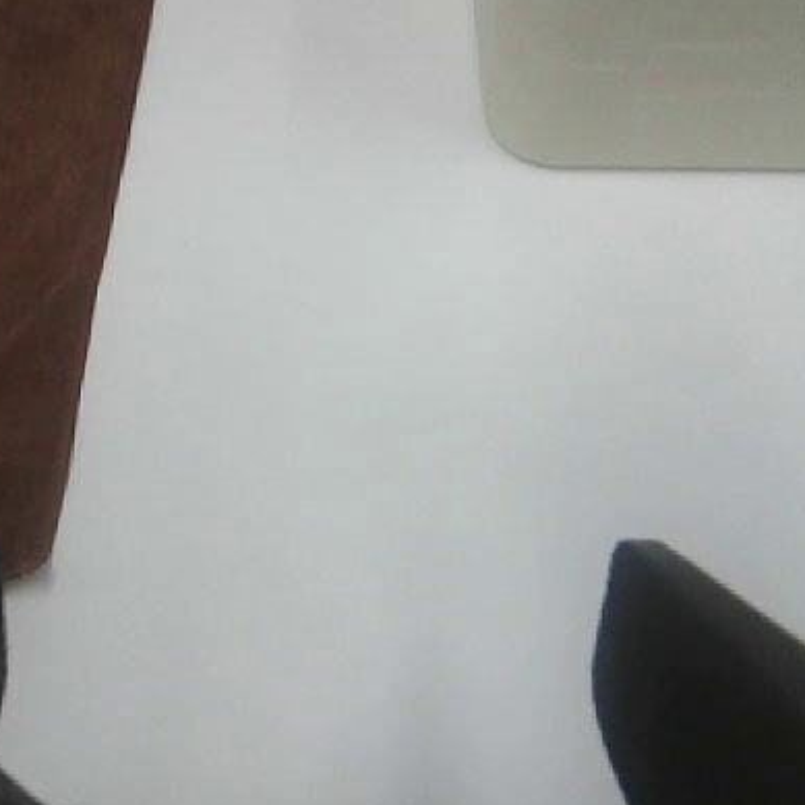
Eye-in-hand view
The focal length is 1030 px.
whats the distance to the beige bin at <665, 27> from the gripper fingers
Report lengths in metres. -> 0.329
